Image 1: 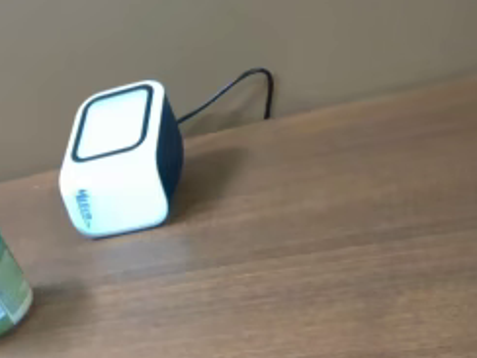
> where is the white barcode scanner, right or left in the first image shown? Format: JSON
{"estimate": "left"}
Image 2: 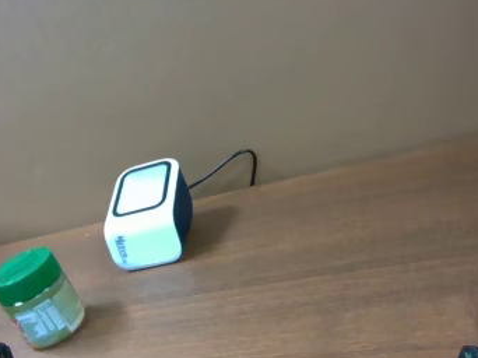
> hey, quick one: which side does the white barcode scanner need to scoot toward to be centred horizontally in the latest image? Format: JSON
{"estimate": "right"}
